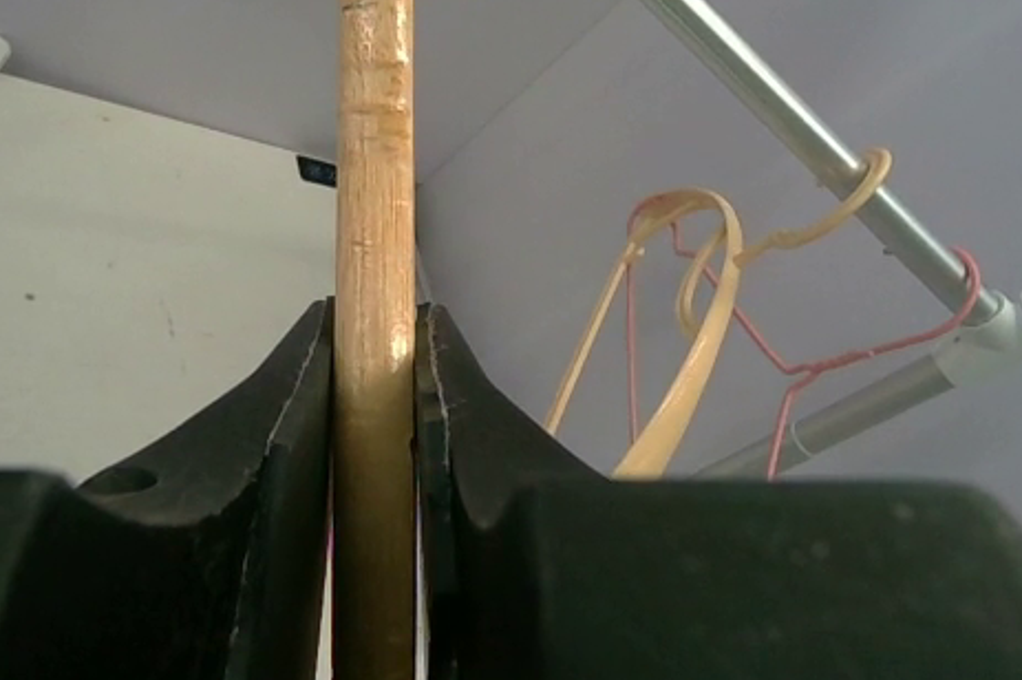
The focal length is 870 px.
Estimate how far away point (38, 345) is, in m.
0.626
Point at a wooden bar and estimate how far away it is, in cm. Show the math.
Position in the image: (374, 484)
Endpoints: (338, 209), (411, 209)
Size in pixels = 411 - 338 = 73 px
Physical size ≈ 1.0 cm
Depth = focal length · physical size / size in pixels = 870 · 1.0 / 73 = 11.9 cm
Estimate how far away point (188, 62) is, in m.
0.796
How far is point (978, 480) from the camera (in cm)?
55.8
